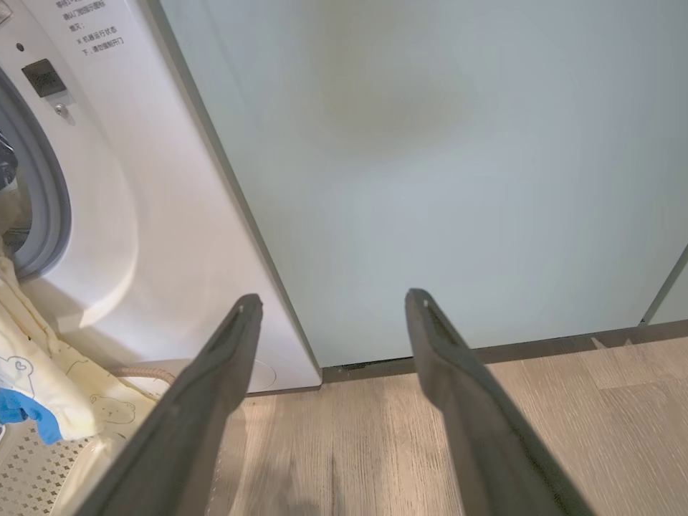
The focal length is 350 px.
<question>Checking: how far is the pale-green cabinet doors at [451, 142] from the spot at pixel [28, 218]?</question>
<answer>42.8cm</answer>
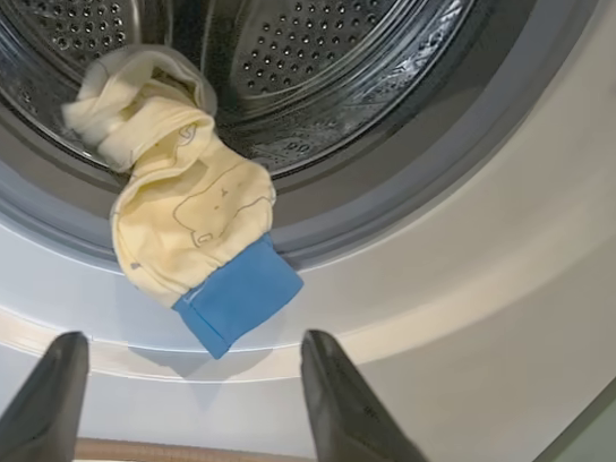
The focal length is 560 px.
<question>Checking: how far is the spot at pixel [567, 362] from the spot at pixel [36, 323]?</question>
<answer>34.8cm</answer>
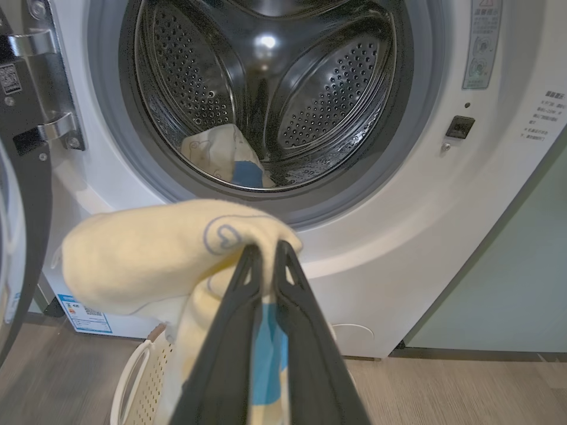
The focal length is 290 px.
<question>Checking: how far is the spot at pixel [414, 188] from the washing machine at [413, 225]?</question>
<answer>5.1cm</answer>
